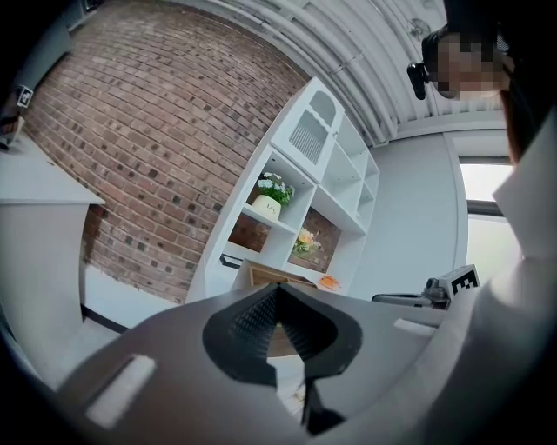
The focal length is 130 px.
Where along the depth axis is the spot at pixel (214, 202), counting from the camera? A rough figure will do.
667 millimeters
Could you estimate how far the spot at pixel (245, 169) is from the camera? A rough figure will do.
523 millimeters
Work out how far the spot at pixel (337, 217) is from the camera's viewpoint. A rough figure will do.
913 millimeters
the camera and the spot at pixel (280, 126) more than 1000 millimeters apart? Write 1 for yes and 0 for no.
0
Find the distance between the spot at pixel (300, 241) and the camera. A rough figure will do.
635 millimeters
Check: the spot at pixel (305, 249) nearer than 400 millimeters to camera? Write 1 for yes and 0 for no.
0
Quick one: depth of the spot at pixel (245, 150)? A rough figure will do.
725 millimeters
